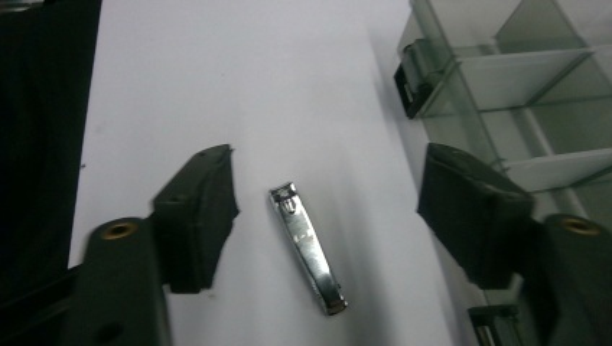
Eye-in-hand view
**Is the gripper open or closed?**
The gripper is open.

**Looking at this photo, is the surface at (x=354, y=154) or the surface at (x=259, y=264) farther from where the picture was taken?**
Of the surface at (x=354, y=154) and the surface at (x=259, y=264), the more remote from the camera is the surface at (x=354, y=154).

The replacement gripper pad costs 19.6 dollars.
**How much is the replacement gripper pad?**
The replacement gripper pad costs 19.6 dollars.

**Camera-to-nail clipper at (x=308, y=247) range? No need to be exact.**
The camera sees the nail clipper at (x=308, y=247) at a depth of 13 centimeters.

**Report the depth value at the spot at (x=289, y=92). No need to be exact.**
The depth of the spot at (x=289, y=92) is 17 centimeters.

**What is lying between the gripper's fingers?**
a nail clipper

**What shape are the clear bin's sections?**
roughly rectangular

